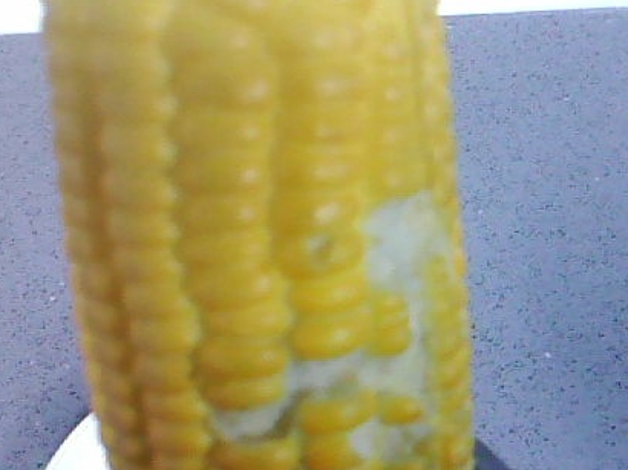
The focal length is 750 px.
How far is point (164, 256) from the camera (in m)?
0.078
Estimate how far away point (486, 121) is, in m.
0.505
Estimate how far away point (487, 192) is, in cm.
48.2
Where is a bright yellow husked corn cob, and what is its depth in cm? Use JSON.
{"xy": [255, 146], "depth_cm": 7.5}
